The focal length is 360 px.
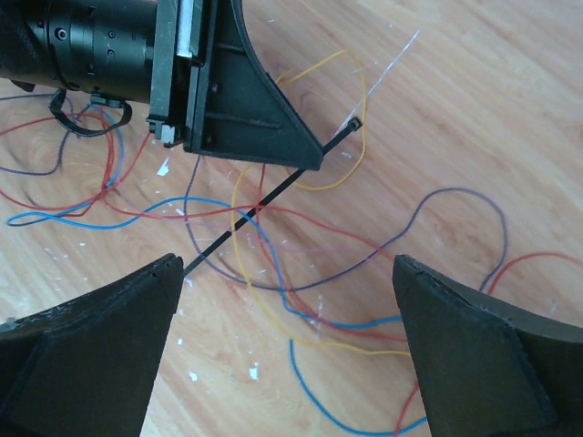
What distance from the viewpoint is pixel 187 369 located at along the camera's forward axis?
254 mm

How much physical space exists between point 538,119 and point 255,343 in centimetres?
34.2

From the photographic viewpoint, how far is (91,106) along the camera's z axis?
0.312m

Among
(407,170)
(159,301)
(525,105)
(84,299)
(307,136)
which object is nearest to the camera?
(84,299)

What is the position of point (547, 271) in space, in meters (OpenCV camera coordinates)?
(0.220, 0.047, 0.298)

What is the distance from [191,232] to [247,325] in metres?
0.086

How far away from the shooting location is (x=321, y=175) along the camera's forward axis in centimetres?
31.0

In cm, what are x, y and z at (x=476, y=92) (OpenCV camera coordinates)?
(18.8, -12.4, 35.0)

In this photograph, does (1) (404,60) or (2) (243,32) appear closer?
(2) (243,32)

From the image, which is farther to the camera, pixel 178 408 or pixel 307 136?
pixel 178 408

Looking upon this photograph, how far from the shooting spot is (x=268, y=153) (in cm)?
22.4

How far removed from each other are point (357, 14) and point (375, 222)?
0.753 ft

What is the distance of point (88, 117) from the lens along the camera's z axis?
0.310 m

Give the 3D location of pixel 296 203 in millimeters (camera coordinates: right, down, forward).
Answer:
(6, -11, 300)

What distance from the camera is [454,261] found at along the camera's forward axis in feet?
0.966

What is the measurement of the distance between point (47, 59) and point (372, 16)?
1.020ft

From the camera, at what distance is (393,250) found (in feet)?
0.963

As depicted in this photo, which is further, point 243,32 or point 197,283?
point 197,283

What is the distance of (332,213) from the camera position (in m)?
0.300

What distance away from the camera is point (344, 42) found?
357mm

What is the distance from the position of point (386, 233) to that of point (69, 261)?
254mm

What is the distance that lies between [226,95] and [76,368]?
6.62 inches

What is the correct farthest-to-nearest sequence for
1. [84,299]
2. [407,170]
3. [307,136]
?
[407,170], [307,136], [84,299]
